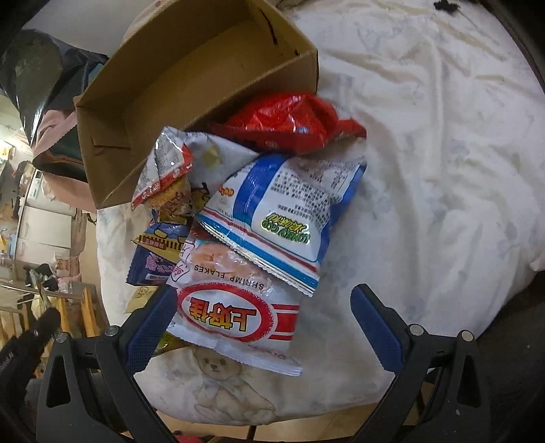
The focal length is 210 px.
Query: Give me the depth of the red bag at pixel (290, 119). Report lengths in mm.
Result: 123 mm
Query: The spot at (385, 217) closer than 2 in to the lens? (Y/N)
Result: N
